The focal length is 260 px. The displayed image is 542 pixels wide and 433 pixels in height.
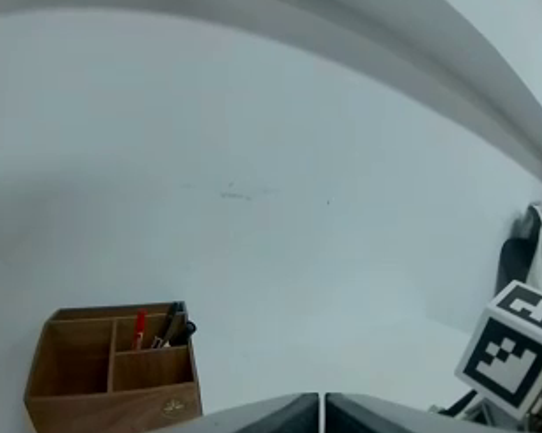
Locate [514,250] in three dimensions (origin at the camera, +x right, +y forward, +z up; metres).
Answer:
(0.921, 0.753, -0.102)

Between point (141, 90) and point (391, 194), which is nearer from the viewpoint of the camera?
point (141, 90)

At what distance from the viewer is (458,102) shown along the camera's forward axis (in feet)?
2.135

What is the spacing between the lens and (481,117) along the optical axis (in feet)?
2.307

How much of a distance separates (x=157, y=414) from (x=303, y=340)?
312 mm

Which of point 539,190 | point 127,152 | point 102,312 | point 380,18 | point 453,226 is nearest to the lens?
point 102,312

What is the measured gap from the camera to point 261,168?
44.8cm

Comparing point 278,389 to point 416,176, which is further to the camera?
point 416,176

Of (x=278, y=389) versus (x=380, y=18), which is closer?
(x=278, y=389)

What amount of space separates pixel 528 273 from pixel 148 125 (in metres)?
1.215

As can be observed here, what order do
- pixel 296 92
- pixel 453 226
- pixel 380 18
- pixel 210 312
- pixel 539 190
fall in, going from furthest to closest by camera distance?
pixel 539 190
pixel 453 226
pixel 380 18
pixel 296 92
pixel 210 312

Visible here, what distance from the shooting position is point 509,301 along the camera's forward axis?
142 millimetres

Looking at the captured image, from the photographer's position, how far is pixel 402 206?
56.6 cm

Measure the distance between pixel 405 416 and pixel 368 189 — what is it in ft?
1.660

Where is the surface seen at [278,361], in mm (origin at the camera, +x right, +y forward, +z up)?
(8, 426, -256)

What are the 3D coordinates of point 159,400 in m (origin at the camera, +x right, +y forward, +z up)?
(-0.125, 0.234, -0.187)

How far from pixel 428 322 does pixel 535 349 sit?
551 mm

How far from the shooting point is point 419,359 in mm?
421

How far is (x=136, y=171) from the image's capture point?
0.380m

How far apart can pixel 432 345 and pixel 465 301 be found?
375 mm

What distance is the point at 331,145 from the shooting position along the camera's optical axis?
0.495 m

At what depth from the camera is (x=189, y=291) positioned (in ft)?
1.330

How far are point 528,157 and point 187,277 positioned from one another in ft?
4.714
